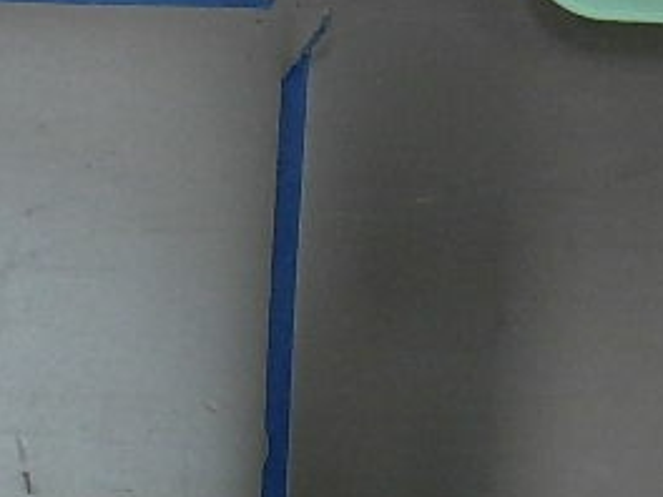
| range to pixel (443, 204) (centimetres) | 47.3 |
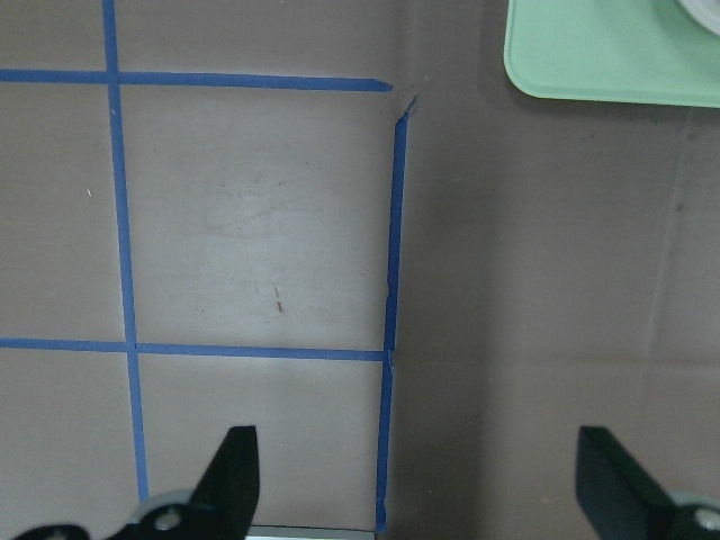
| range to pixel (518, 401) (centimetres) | 50.7 |
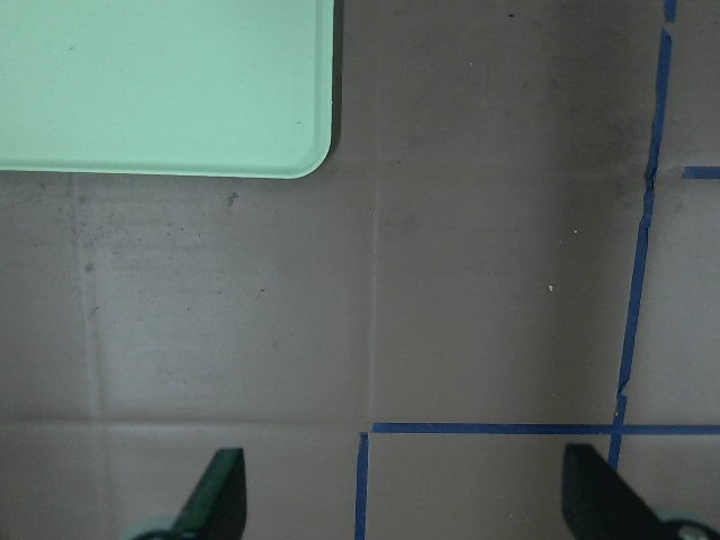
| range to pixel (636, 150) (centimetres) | 43.0 |
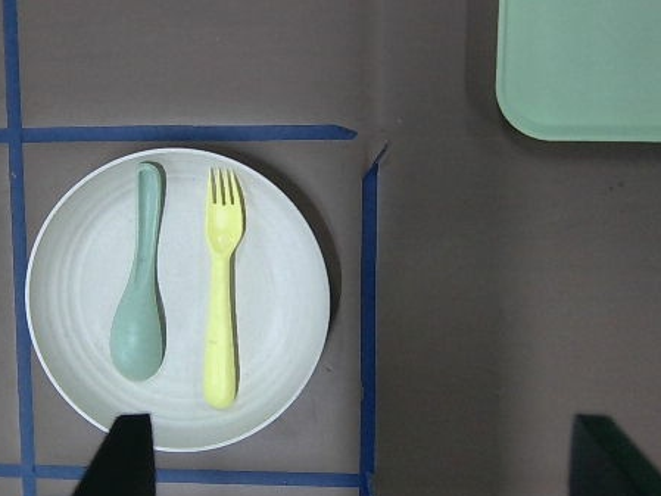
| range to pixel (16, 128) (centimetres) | 46.0 |
